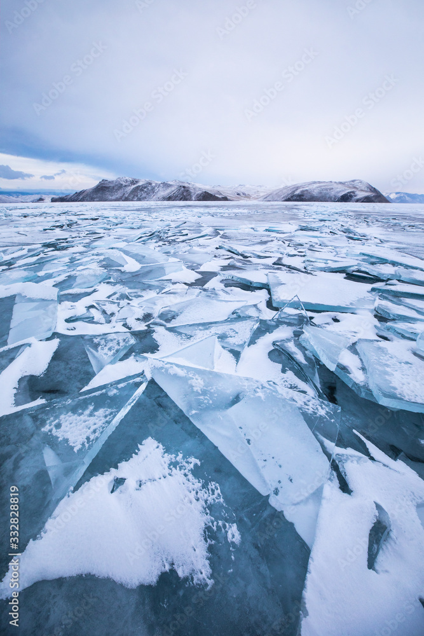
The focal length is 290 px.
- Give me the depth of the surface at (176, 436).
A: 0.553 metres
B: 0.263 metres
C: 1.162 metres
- C
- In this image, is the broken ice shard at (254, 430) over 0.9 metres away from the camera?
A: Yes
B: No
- A
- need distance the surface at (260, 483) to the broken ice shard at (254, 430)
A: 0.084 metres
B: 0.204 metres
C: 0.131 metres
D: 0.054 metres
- B
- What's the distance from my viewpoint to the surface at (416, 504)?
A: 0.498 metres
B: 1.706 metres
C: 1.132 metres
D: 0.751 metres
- C
